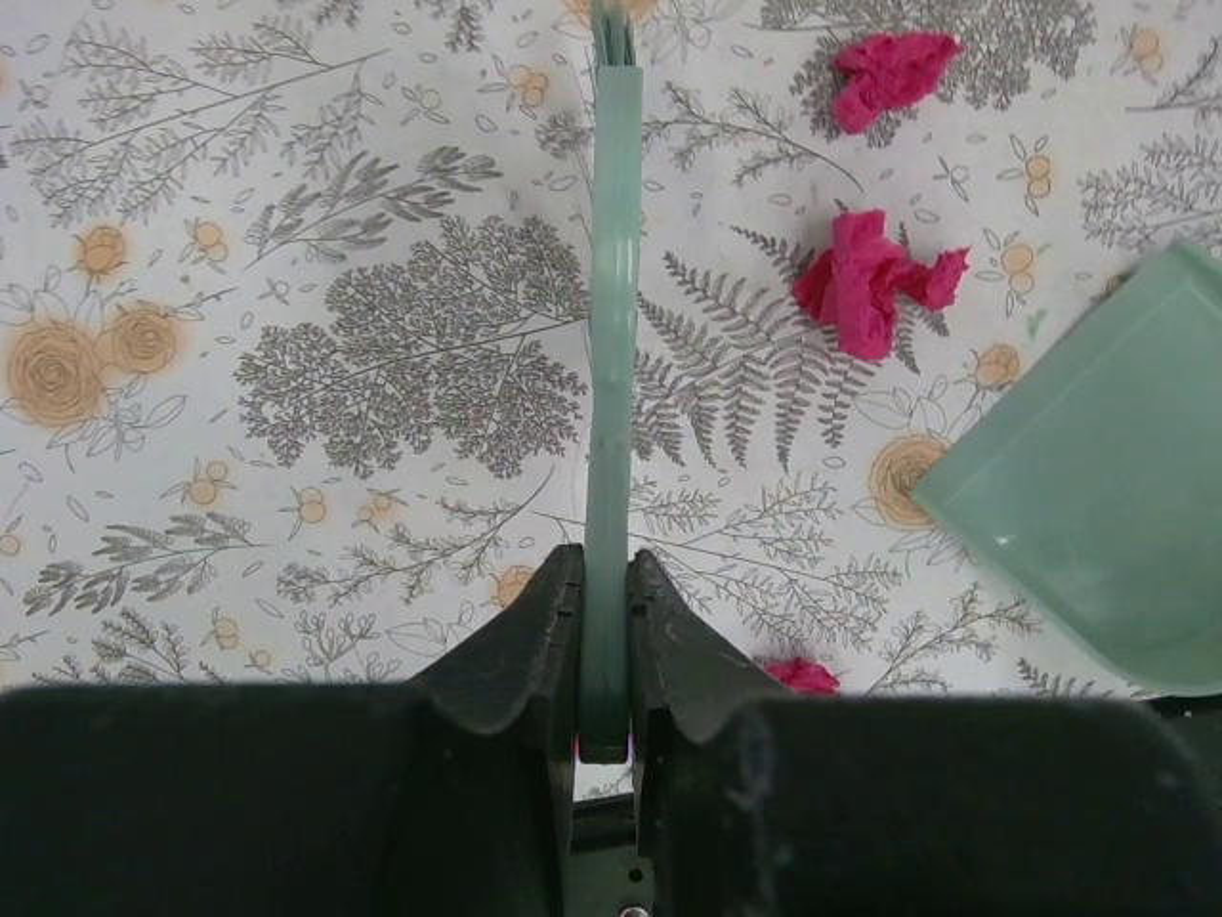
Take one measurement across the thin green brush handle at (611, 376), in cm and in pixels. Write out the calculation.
Physical span ~ 13.8 cm
Edges: (602, 761), (619, 66)
Span in the image = sqrt((619 - 602)**2 + (761 - 66)**2) = 695 px
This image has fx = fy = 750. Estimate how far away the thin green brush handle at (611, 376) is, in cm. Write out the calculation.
Depth = focal length * physical span / span in the image = 750 * 13.8 / 695 = 14.9 cm
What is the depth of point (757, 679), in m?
0.09
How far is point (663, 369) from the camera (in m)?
0.31
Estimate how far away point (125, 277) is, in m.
0.30
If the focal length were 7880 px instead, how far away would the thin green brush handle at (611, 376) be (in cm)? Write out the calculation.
Depth = focal length * physical span / span in the image = 7880 * 13.8 / 695 = 156.5 cm
